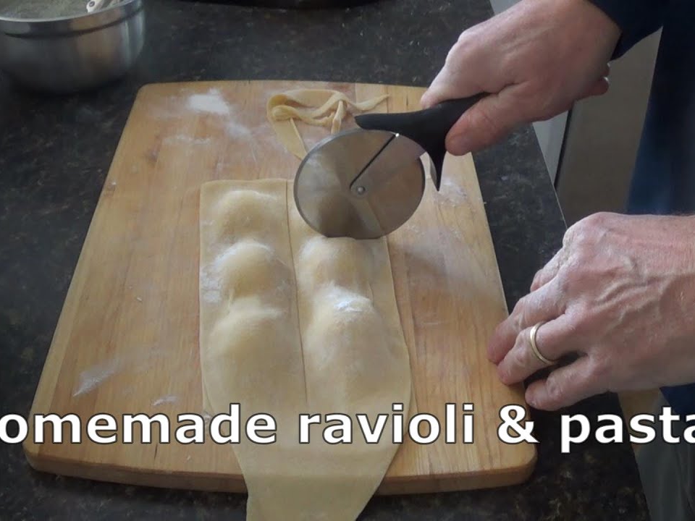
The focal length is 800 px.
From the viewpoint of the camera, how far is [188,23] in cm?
133

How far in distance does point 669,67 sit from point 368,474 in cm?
61

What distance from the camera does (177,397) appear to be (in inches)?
28.8

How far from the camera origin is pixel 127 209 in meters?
0.94

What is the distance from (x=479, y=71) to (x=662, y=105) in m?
0.24

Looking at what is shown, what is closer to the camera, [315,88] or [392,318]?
[392,318]

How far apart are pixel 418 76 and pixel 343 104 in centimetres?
19

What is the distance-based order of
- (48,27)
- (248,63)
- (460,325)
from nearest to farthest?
(460,325), (48,27), (248,63)

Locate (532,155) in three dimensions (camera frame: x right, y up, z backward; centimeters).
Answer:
(25, 14, -107)

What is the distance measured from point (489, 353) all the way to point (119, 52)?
675 millimetres

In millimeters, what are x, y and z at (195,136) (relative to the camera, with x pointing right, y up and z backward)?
(-202, 165, -1054)

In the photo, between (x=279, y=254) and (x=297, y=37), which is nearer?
(x=279, y=254)

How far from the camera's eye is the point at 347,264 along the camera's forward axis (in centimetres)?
86

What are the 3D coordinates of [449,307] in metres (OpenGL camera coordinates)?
(0.11, -0.05, -0.85)

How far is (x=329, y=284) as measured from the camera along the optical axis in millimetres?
838

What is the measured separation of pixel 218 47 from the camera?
4.19 feet

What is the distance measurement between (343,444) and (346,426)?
19 millimetres

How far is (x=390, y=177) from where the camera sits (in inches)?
34.5

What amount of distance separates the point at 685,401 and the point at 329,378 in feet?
1.35

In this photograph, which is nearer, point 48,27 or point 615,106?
point 48,27

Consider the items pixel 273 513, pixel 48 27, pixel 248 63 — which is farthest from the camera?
pixel 248 63

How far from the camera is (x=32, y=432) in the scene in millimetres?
684

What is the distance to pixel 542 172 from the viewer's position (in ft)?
3.43
